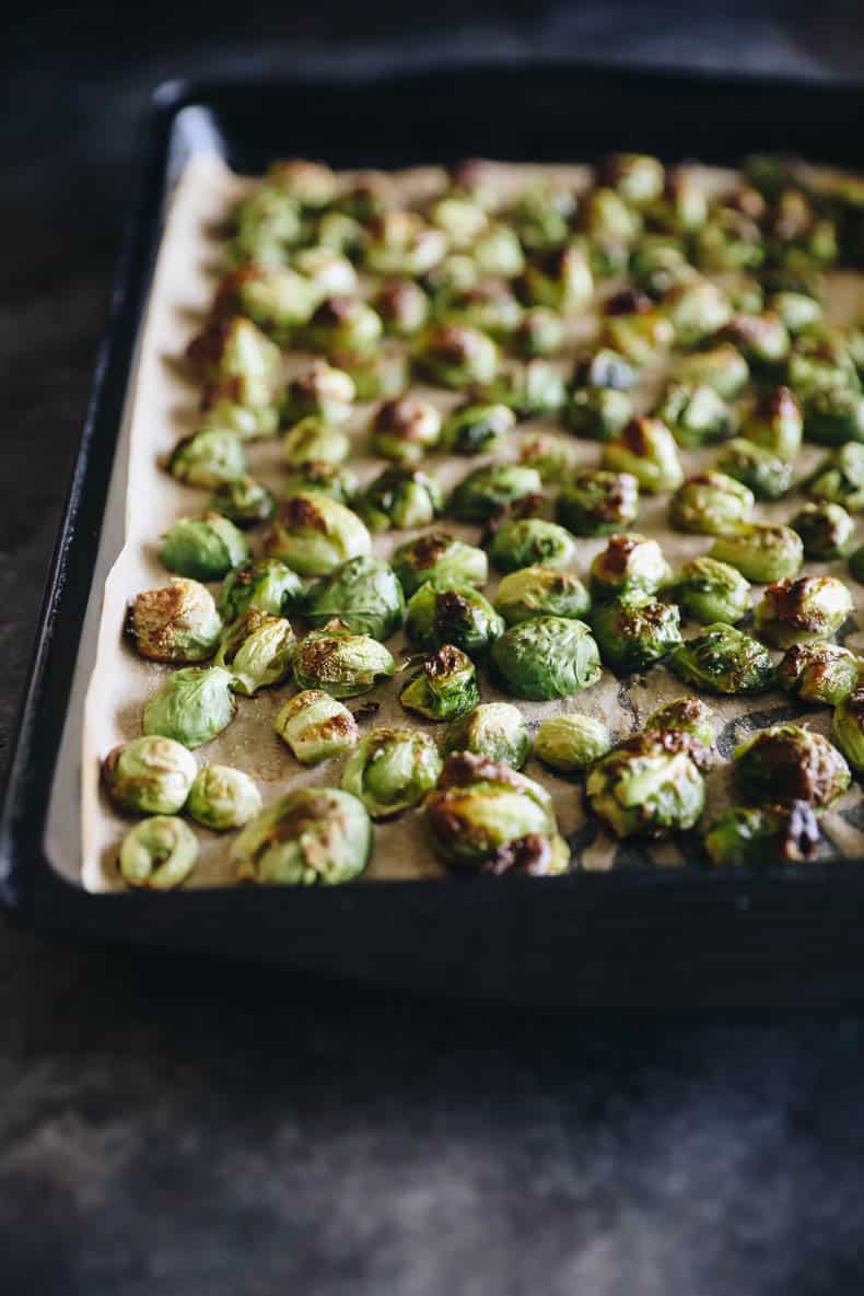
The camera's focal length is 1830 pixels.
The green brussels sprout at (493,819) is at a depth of 480 mm.
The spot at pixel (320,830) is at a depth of 476 mm.
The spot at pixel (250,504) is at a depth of 601 mm.
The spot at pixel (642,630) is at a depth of 543 mm.
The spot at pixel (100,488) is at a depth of 567 mm.
